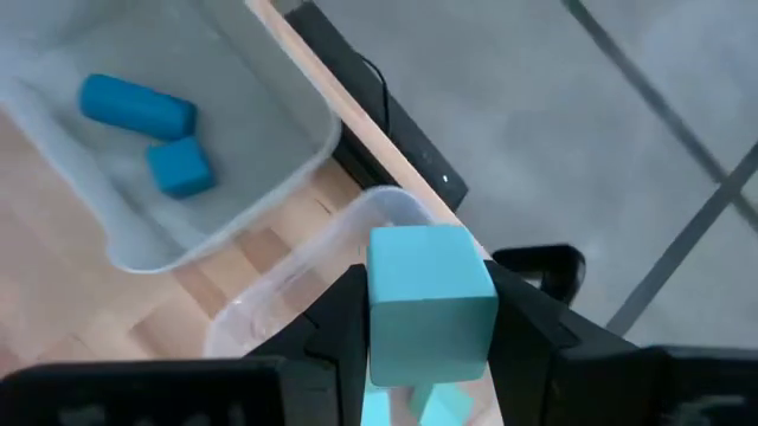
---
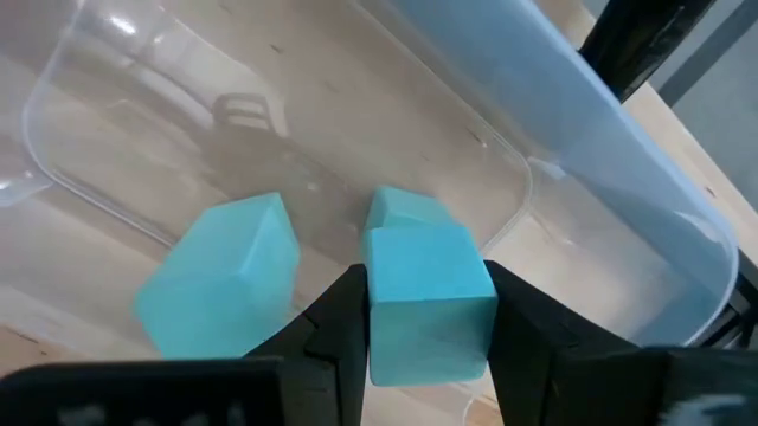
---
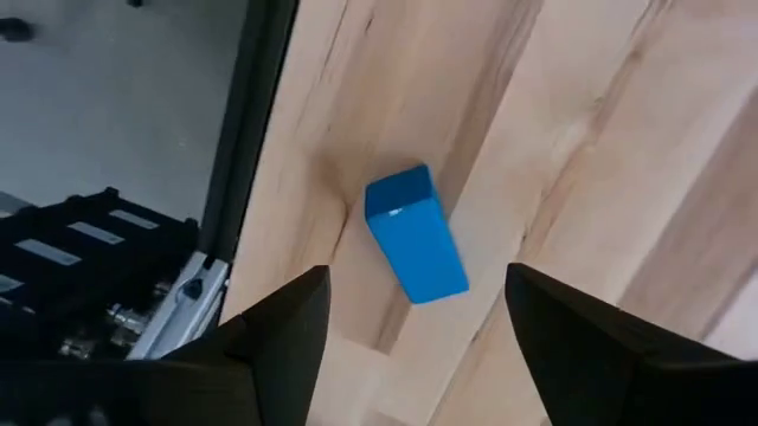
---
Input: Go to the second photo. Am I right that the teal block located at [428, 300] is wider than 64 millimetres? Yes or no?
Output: No.
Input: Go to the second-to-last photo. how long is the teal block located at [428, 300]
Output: I'd put the teal block located at [428, 300] at 42 millimetres.
